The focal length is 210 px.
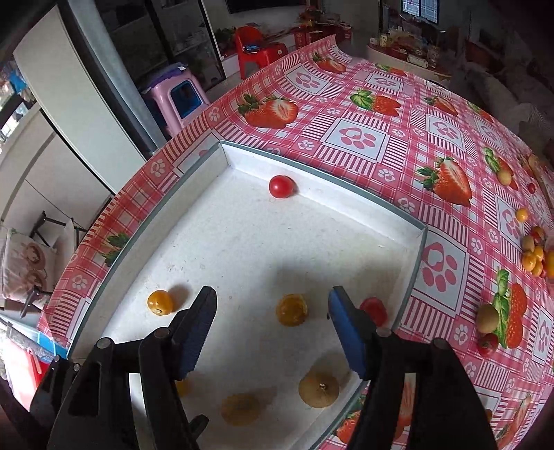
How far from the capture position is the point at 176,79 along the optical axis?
0.890 m

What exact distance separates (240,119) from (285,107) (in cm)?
7.6

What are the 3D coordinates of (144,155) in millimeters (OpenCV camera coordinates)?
(-759, -483, 1041)

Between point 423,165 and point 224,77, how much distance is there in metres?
2.011

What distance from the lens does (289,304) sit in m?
0.141

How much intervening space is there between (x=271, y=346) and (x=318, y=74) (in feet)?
1.450

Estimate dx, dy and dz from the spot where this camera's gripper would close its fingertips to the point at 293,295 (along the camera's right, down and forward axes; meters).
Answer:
(0.014, 0.005, 0.017)

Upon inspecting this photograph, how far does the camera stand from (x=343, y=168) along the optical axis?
0.681 ft

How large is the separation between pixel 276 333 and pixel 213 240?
97mm

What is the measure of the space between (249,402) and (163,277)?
0.426 ft

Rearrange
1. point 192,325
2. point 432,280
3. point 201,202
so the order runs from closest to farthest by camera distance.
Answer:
1. point 192,325
2. point 432,280
3. point 201,202

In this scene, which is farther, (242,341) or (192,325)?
(242,341)

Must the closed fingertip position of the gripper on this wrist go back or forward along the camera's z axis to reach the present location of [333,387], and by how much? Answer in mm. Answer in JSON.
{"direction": "back", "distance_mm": 26}

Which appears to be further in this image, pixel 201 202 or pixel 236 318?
pixel 201 202

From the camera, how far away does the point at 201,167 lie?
0.644ft

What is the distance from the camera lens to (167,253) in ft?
0.613

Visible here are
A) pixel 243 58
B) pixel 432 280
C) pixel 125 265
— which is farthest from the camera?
pixel 243 58

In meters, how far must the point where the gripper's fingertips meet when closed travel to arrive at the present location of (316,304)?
0.040

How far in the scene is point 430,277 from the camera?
143 mm

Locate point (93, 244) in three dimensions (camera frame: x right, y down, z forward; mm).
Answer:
(-177, 7, 156)

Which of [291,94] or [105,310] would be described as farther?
[291,94]

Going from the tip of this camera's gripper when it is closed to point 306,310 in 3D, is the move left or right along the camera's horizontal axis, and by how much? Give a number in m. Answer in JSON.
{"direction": "right", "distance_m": 0.024}

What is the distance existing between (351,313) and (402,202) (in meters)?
0.150

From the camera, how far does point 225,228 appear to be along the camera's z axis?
0.189 metres

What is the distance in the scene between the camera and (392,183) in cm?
19.1

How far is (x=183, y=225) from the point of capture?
19.9 cm

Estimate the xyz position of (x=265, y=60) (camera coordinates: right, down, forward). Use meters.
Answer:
(-0.048, -1.467, 1.324)
